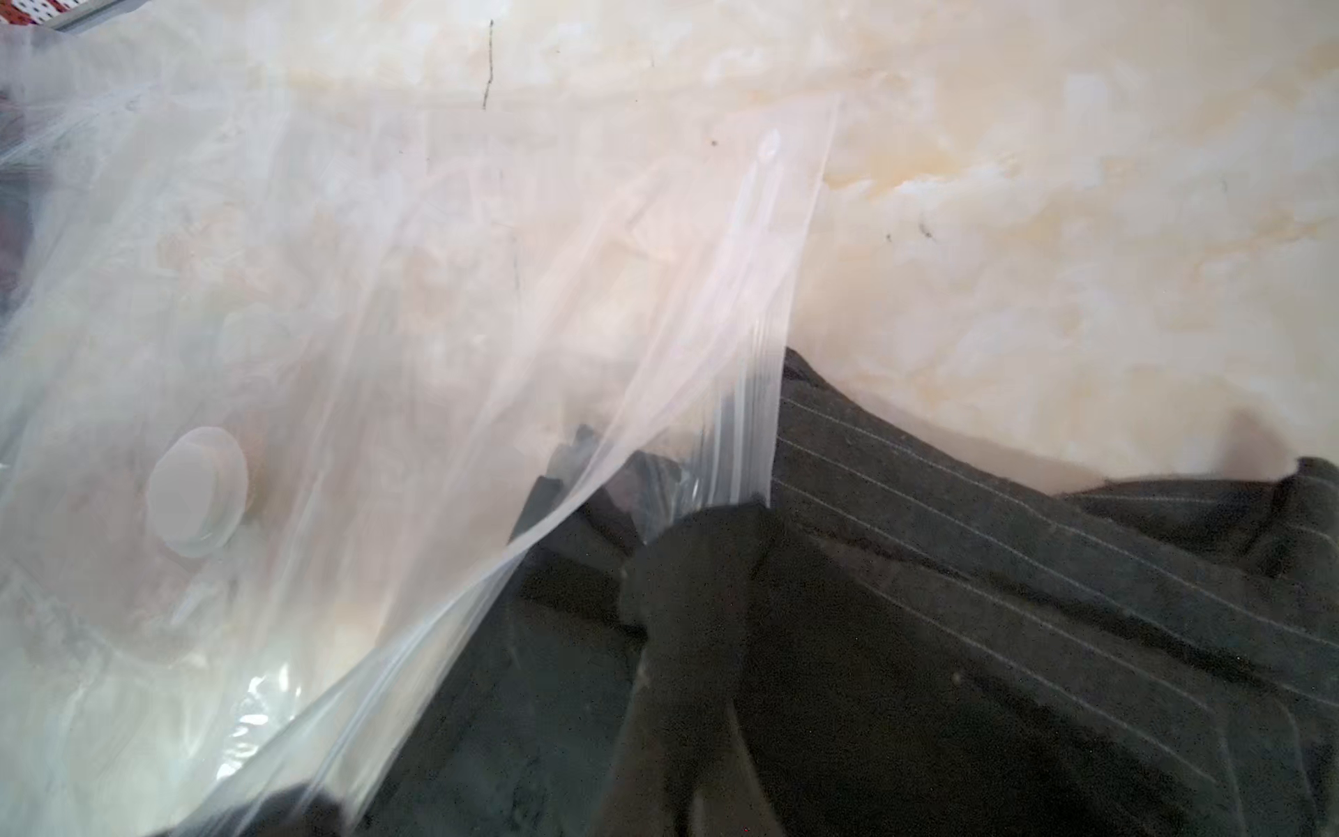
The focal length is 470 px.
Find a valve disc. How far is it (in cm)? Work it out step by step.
Pixel: (197, 492)
Opposite edges: (159, 539), (240, 447)
Size in pixels = √((240 − 159)² + (539 − 447)²) = 123 px
Real size ≈ 6.1 cm
Distance = focal length × real size / size in pixels = 470 × 6.1 / 123 = 23.3 cm
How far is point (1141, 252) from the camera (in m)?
0.145
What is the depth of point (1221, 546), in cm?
12.2
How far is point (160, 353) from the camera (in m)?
0.252
